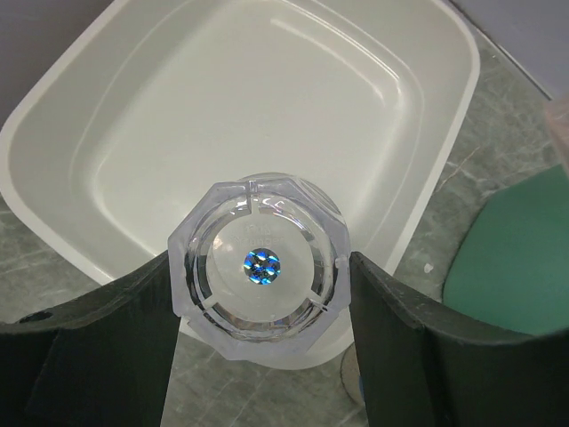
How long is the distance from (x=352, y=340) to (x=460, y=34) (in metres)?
0.290

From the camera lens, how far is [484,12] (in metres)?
0.437

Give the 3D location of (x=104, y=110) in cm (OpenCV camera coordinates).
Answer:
(-15.0, -8.8, 29.0)

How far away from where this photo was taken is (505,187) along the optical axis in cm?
38.4

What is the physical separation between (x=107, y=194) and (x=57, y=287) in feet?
0.276

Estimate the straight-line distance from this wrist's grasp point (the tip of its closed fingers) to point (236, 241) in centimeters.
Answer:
2.5

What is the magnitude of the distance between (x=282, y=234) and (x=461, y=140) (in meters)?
0.339

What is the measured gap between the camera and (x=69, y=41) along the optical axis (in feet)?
0.980

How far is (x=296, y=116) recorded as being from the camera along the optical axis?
349 millimetres

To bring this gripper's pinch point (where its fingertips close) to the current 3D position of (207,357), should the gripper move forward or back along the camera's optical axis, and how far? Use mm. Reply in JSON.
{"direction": "forward", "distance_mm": 135}

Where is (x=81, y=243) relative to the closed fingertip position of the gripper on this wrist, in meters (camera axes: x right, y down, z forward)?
(-0.130, 0.001, 0.084)

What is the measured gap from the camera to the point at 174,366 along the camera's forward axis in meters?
0.278

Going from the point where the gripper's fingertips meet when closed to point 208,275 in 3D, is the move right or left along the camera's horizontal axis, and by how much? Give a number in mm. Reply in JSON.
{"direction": "left", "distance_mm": 21}

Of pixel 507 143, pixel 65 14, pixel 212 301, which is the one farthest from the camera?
pixel 507 143

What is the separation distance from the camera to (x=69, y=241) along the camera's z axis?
0.718 feet

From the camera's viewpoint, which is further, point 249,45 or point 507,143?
point 507,143

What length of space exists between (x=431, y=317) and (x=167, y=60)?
0.335 meters

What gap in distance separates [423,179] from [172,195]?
0.213 m

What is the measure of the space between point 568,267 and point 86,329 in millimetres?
269

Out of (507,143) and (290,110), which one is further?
(507,143)

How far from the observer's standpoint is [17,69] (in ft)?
0.915

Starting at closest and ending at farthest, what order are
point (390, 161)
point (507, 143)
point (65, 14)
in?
point (65, 14), point (390, 161), point (507, 143)

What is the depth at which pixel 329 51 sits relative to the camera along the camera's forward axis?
37.5 centimetres

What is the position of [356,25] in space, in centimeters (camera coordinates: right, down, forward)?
(7.9, -20.5, 37.1)

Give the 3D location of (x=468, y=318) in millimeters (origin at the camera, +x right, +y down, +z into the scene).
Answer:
(42, 23, 78)

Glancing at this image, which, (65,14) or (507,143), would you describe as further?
(507,143)

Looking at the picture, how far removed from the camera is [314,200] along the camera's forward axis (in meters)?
0.134
